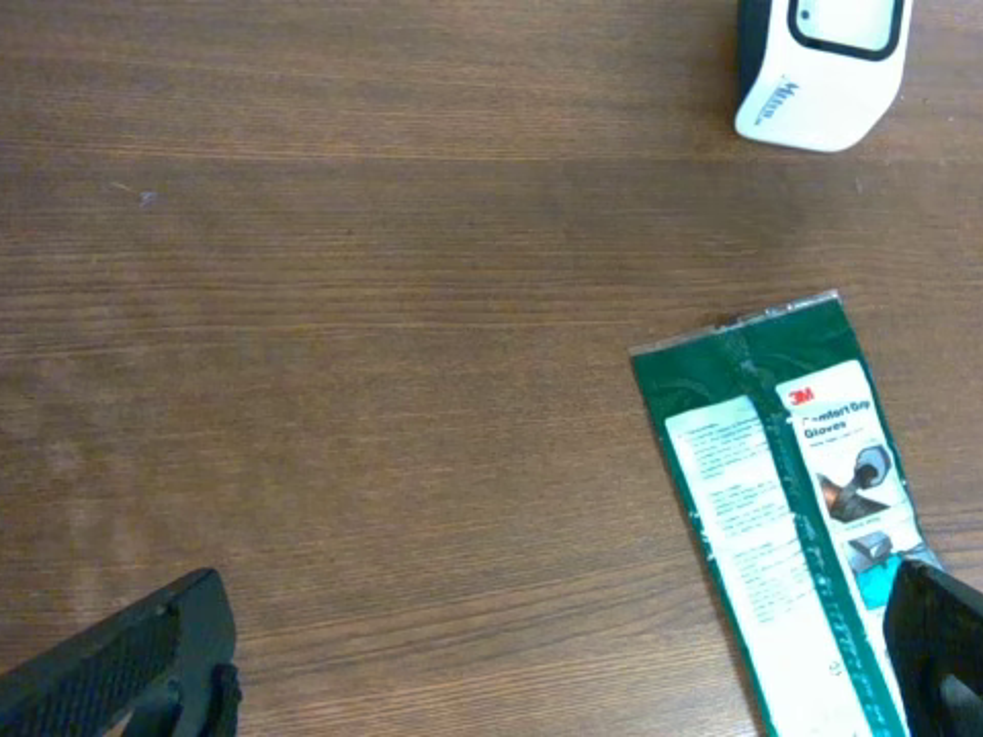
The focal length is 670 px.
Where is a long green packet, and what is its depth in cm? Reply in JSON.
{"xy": [758, 389], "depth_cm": 38.0}
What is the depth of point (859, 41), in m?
0.389
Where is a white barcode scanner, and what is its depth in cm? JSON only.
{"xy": [822, 48], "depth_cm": 38.3}
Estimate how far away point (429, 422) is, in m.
0.349
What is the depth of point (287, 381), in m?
0.339
